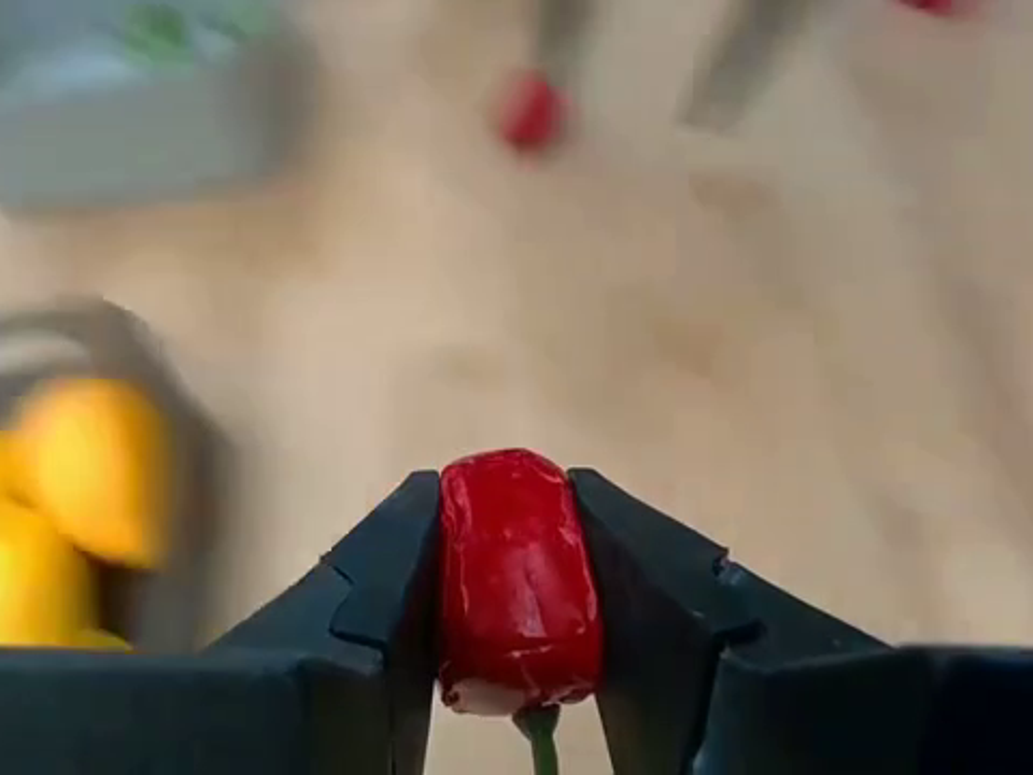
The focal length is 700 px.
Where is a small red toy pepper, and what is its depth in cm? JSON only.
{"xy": [517, 593], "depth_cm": 8.2}
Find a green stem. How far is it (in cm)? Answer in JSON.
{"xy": [536, 720], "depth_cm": 9.1}
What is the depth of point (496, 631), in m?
0.081
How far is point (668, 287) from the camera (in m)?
0.306
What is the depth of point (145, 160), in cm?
33.6
